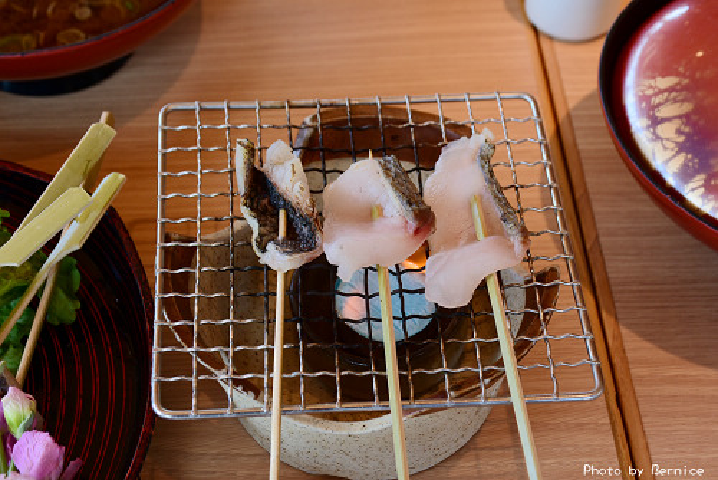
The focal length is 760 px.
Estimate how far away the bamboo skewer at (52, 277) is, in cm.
39.6
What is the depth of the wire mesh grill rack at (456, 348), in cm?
43.9
